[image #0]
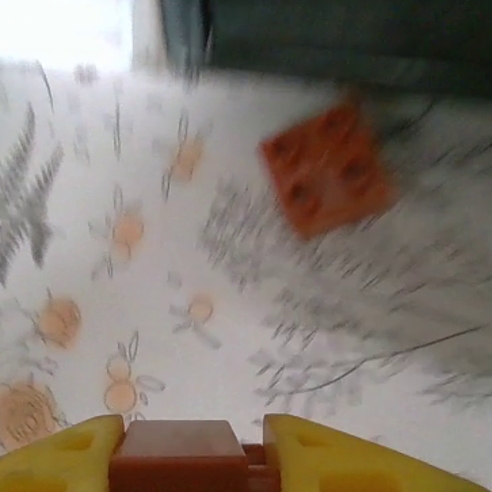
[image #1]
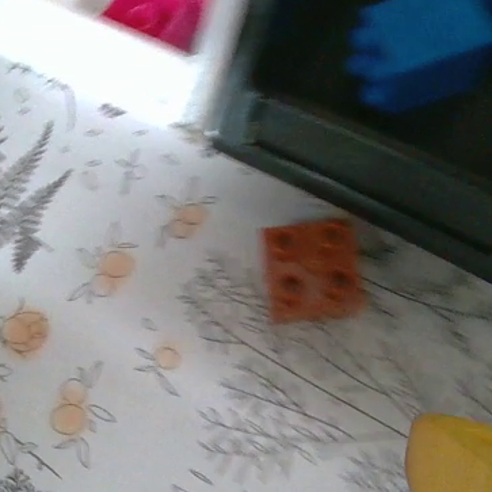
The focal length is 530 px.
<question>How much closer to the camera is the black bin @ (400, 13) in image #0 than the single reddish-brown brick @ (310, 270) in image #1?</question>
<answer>4.7cm.</answer>
